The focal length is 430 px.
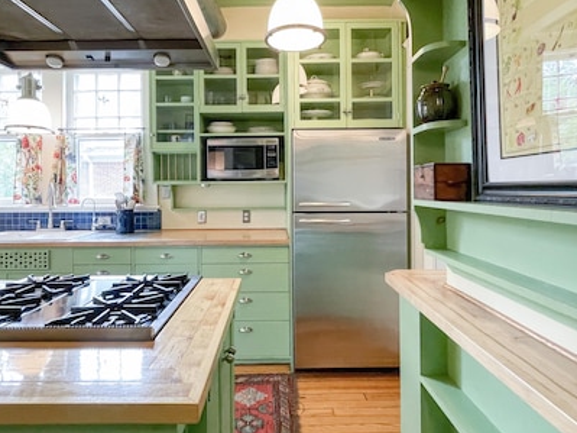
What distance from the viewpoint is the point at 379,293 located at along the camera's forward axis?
305 cm

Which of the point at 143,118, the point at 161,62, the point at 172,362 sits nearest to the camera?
the point at 172,362

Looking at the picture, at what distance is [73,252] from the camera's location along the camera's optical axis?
9.69 ft

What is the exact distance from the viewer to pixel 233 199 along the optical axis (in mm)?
3604

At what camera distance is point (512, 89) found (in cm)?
114

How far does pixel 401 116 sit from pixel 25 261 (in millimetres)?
2842

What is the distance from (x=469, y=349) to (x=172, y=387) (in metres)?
0.65

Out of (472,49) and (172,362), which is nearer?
(172,362)

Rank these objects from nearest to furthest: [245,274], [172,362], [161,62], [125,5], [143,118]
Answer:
[172,362] < [125,5] < [161,62] < [245,274] < [143,118]

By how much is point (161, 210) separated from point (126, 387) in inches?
112

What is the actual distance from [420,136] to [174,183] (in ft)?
7.13

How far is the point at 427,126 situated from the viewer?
1.50 metres

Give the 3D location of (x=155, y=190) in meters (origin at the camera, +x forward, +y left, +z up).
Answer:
(3.57, 1.13, 0.23)

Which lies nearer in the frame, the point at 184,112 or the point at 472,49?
the point at 472,49

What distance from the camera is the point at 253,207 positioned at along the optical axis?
3.60 m

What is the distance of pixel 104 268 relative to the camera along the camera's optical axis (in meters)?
2.95

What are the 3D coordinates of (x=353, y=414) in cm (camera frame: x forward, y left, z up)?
(257, -37, -112)

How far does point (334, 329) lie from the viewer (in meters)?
3.07

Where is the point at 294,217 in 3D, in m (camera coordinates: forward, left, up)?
(3.01, -0.04, 0.00)

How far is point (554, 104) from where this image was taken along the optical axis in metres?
0.97

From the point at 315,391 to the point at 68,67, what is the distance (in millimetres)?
2333

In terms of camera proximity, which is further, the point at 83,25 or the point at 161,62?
the point at 161,62

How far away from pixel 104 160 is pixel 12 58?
2125mm
